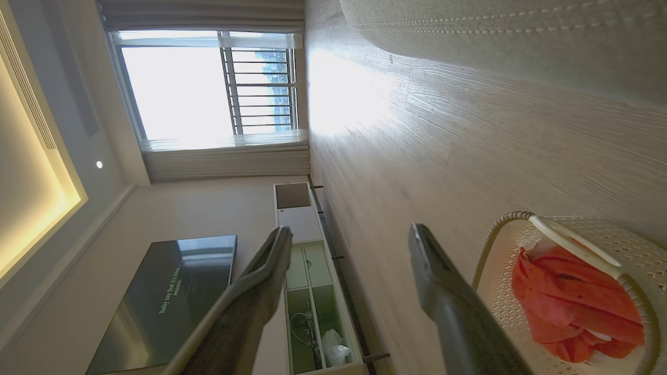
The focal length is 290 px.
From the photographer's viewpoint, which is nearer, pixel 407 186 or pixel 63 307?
pixel 407 186

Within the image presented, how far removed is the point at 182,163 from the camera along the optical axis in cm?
360.1

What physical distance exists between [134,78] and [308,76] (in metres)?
1.971

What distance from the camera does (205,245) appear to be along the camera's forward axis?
2.519m

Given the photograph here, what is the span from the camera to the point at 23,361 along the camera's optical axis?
71.43 inches

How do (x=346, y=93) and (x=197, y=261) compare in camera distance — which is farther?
(x=197, y=261)

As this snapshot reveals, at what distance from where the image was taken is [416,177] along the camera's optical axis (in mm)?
957

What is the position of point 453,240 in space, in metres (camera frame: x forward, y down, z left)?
(0.775, 0.145, -0.326)

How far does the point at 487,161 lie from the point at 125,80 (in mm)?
3964

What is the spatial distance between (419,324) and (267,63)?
3.344 m

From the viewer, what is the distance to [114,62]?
10.252 ft

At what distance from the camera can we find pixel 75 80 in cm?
291.6

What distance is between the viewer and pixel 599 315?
0.329m

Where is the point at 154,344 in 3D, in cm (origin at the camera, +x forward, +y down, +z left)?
(175.5, 92.9, 105.5)

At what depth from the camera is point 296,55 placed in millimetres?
3378

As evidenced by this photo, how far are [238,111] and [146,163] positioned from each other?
4.058 ft

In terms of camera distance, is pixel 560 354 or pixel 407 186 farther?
pixel 407 186
